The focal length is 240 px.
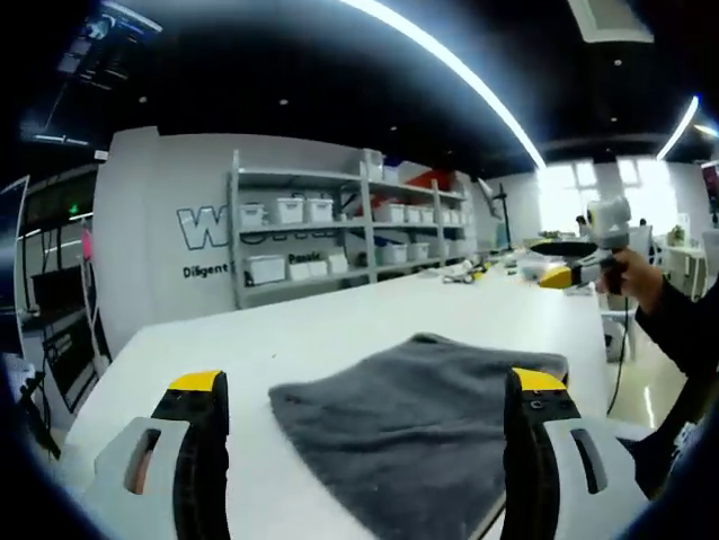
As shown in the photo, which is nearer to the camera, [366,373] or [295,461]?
[295,461]

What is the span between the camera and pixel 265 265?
229.0 cm

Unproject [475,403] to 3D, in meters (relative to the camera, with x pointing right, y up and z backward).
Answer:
(0.147, -0.171, -0.248)

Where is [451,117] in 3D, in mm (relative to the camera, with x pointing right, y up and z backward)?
(1333, 2224, -2820)

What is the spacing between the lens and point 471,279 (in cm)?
110.0

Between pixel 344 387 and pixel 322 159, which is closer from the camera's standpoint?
pixel 344 387

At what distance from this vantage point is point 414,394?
303 mm

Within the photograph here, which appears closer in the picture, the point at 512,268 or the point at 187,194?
the point at 512,268

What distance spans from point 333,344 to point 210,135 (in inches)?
115.21

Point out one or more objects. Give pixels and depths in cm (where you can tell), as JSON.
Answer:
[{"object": "folded grey towel", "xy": [416, 416], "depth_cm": 25.0}, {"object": "dark sleeve", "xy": [686, 326]}, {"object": "white table", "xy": [281, 336], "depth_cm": 62.1}]

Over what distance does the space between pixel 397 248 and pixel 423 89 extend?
7.063 feet

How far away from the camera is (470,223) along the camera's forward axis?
4.60 meters

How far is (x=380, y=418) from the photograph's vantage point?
0.26 meters

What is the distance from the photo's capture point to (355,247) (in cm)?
341.7

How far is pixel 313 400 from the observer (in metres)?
0.30

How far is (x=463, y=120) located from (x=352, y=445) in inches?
154.64

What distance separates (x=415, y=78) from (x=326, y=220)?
1942mm

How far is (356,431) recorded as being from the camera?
0.24m
